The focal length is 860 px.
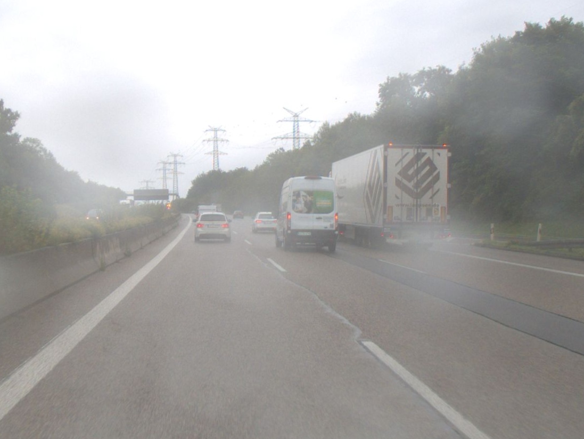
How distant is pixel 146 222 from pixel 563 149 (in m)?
31.7

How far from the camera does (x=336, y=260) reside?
32166 mm

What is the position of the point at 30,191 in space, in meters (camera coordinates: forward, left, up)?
(15.06, 4.67, 0.47)

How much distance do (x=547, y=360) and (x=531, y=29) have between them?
5753 cm

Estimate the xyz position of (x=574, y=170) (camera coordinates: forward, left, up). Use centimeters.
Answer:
(6055, -1940, 322)

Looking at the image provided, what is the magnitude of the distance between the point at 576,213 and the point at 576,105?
6524 mm

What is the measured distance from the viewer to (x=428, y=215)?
1279 inches

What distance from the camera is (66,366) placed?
27.8 feet

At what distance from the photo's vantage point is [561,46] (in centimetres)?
6250

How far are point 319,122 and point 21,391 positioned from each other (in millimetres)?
25566

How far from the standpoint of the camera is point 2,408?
6568mm

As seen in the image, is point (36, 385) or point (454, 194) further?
point (454, 194)

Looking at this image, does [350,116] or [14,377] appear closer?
[14,377]

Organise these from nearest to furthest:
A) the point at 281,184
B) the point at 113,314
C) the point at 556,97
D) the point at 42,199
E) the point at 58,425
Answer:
1. the point at 58,425
2. the point at 113,314
3. the point at 42,199
4. the point at 281,184
5. the point at 556,97

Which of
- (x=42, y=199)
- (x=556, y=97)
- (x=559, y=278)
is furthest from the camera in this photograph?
(x=556, y=97)

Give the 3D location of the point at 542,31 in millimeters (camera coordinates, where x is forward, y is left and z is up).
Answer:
(63493, -18110, 12966)

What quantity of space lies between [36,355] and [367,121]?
24.4m

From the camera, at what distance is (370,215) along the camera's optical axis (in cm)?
3243

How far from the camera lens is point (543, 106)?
62687mm

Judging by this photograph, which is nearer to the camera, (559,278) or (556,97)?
(559,278)

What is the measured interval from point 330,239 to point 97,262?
12.2 m

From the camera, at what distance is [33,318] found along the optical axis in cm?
1190

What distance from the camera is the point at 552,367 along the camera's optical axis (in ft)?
29.2
